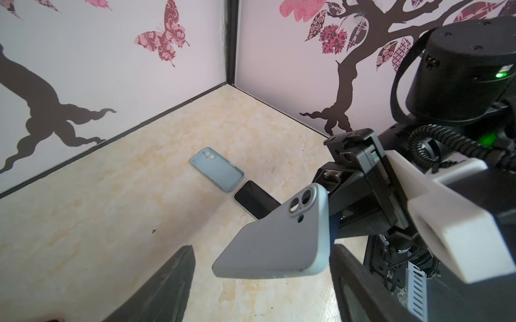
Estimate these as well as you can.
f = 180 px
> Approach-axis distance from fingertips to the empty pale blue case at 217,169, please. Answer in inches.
14.8
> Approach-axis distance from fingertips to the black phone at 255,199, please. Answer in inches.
11.9
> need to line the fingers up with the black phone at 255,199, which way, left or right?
left
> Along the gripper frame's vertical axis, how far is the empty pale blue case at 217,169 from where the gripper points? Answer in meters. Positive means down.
0.179
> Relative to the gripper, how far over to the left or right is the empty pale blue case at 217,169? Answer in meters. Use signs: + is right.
-0.121
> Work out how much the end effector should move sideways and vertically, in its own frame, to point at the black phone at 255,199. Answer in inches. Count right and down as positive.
-0.4, 8.6
